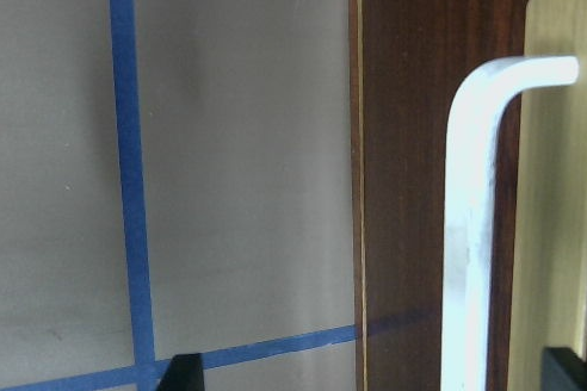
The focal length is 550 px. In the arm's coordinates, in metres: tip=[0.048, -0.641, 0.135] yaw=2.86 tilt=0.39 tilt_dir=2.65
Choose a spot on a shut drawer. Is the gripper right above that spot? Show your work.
Shut drawer: at (418, 174)
Spot straight below the gripper: (250, 229)
Error right in the image ≈ 0.058 m
Error up in the image ≈ 0.037 m
Image right, in the arm's axes = (cos(yaw), sin(yaw)) = (cos(2.86), sin(2.86)) = (-0.961, 0.278)
Image up, in the arm's axes = (-sin(yaw), cos(yaw)) = (-0.278, -0.961)
Move = error right × image right + error up × image up = 0.058 × (-0.961, 0.278) + 0.037 × (-0.278, -0.961) = (-0.066, -0.019) m
New position = tip + move = (0.048, -0.641) + (-0.066, -0.019) = (-0.018, -0.660) m
Distance to move = √((-0.066)² + (-0.019)²) = 0.069 m
Lined up (within 0.02 m)? 0.069 ≥ 0.02, so no
